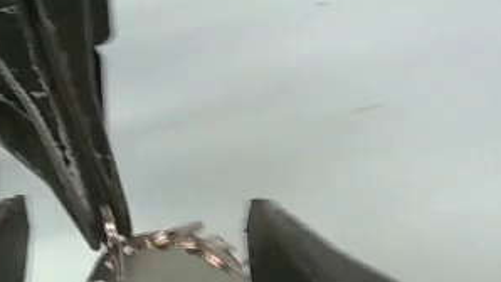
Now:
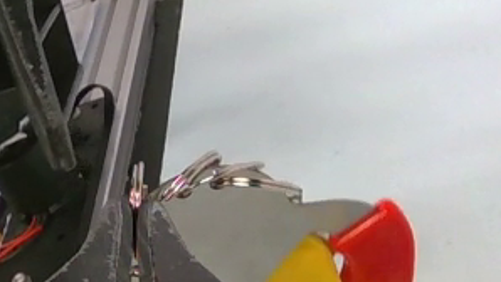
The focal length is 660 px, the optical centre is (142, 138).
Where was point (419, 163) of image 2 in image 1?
[213, 206]
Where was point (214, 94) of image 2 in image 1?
hidden
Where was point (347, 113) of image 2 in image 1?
[155, 160]
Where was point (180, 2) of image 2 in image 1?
out of view
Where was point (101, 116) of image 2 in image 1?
out of view
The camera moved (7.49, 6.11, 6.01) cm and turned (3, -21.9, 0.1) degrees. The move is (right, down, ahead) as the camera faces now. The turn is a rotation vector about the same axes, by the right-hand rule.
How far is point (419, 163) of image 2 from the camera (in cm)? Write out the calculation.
Same point in image 1: (213, 206)
Lens distortion: small
With the camera's turn undone = (213, 206) rotated by (-3, 21.9, -0.1) degrees = (495, 252)
Shift in y = 252 - 163 = 89 px
Pixels from centre = 252 - 138 = 114 px
Depth = (focal length × move down - pixels from centre × move ahead) / shift = (660 × 6.11 - 114 × 6.01) / 89 = (4032.6 - 685.14) / 89 = 3347.46 / 89 = 37.6 cm
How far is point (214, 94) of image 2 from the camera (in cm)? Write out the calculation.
Same point in image 1: hidden, so can't triangulate
Depth ≈ 51.6 cm
